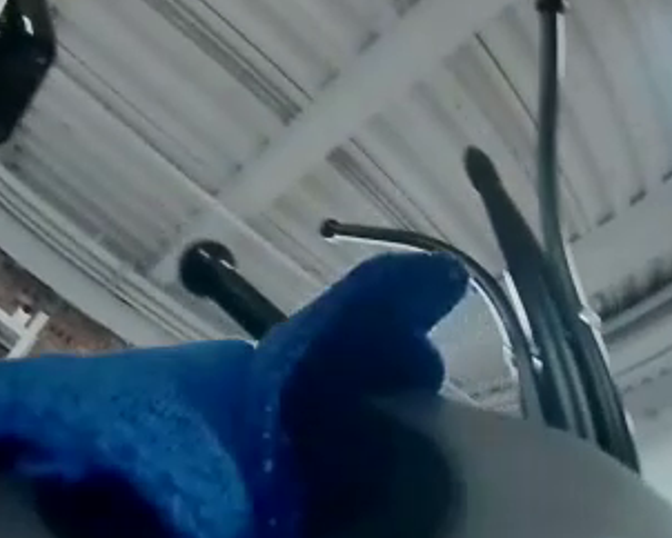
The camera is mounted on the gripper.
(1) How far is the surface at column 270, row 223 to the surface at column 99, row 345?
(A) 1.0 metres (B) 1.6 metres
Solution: B
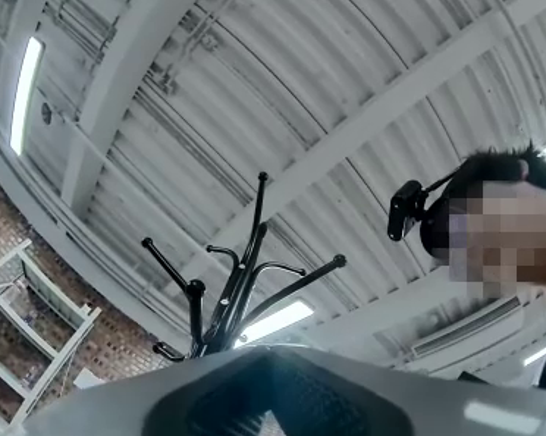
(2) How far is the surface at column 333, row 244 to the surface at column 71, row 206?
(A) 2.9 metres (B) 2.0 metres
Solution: A
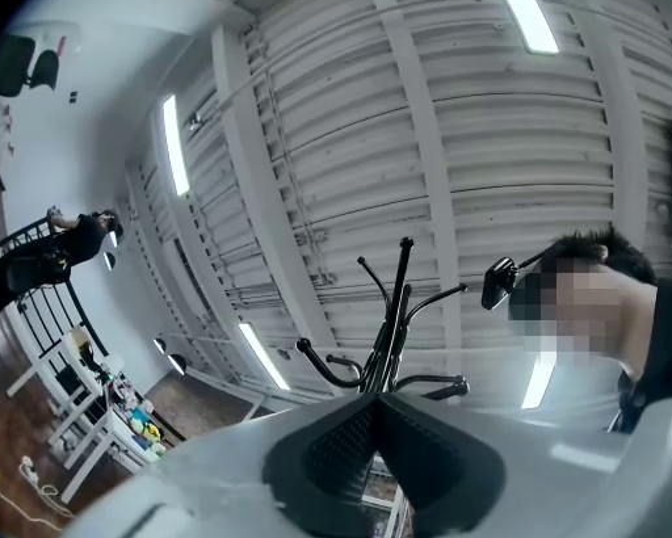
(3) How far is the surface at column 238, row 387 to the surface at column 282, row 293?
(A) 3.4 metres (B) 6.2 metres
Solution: A
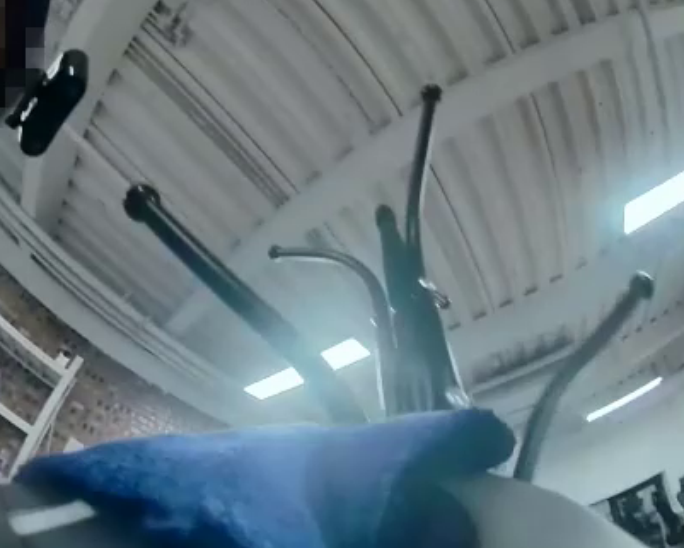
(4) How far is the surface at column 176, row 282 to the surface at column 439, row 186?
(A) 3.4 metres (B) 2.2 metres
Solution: B
